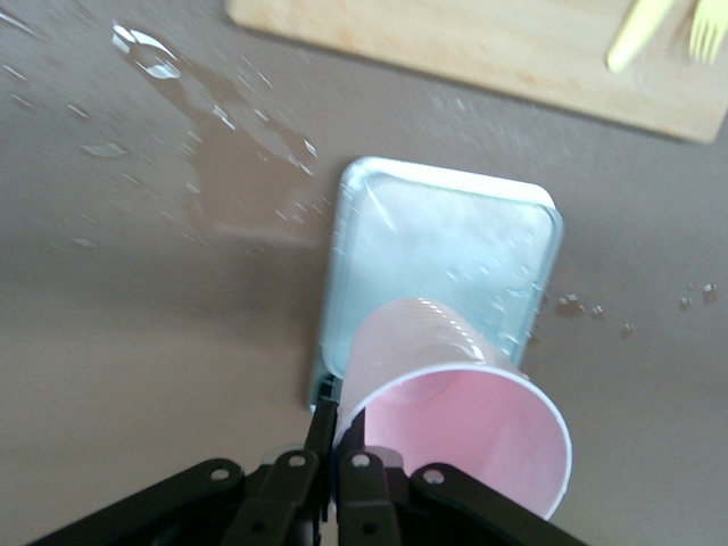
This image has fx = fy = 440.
- How far into the scene is point 493,231, counting from the camera? Answer in a sentence.
- I'd estimate 28.6 cm.
- Given point 441,261 and point 611,357, return the one farther from the camera. Answer in a sentence.
- Point 611,357 is deeper.
- Check the photo: how much farther is point 303,428 than point 461,216? Tell me briefly.
- Approximately 8.3 cm.
- Is it the case that point 567,393 is closer to the camera than point 444,197?
- no
- Point 461,216 and point 567,393: distance? Tell me briefly.
- roughly 20.9 cm
